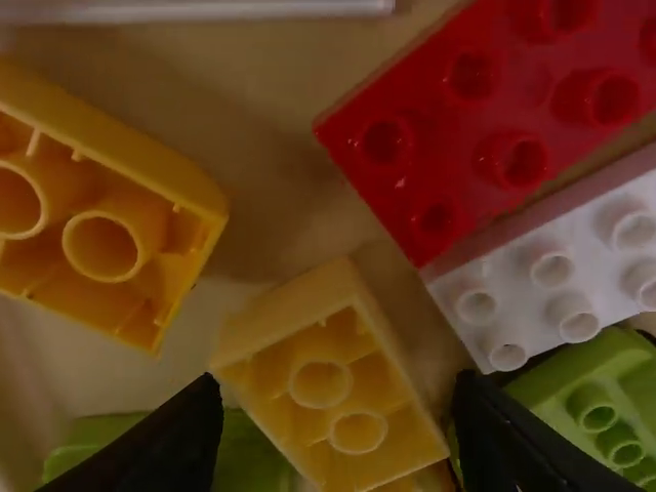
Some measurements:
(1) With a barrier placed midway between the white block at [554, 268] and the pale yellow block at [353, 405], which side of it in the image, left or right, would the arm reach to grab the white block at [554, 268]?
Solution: right
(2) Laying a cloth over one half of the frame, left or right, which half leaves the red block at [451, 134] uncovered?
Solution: left
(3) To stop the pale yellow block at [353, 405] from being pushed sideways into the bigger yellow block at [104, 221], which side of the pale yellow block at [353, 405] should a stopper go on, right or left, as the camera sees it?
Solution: left
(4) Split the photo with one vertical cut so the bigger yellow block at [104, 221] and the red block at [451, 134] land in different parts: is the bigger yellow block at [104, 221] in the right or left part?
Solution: left
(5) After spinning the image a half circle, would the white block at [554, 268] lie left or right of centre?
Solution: left
